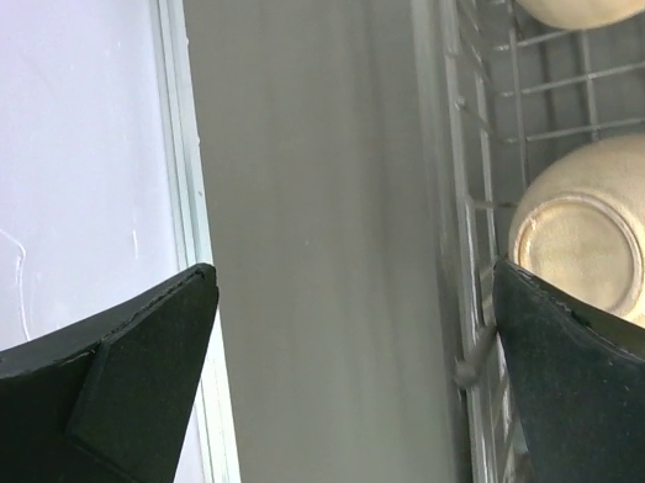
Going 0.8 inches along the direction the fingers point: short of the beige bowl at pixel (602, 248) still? yes
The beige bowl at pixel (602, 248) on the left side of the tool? no
